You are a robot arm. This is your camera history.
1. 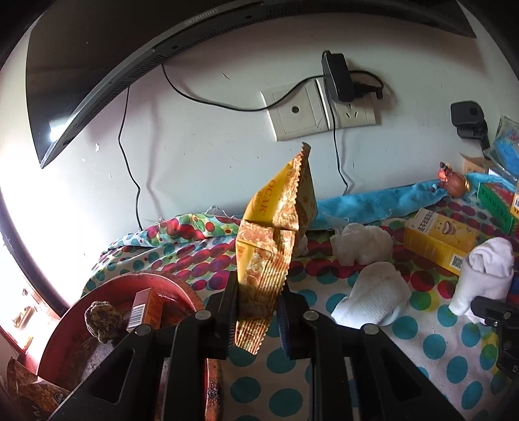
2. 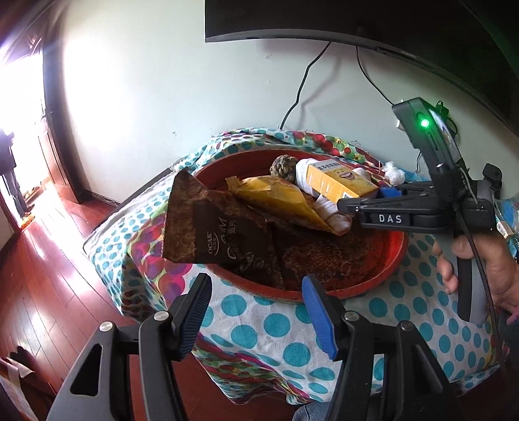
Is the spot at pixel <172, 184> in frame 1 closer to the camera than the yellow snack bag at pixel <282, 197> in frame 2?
no

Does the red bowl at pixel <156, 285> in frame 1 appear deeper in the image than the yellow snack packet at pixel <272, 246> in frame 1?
yes

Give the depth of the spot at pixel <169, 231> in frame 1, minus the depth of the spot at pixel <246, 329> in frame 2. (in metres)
0.174 m

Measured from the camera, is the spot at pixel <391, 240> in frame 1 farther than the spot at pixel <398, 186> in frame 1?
no

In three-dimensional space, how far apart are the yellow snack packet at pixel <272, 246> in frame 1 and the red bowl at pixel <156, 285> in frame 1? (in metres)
0.212 m

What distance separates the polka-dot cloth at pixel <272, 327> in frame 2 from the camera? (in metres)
0.168 m

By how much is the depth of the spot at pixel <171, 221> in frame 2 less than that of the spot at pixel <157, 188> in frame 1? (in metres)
0.208 m

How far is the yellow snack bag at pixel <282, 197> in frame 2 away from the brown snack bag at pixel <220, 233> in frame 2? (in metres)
0.086 m

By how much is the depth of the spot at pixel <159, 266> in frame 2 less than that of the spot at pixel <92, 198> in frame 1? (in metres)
0.178 m

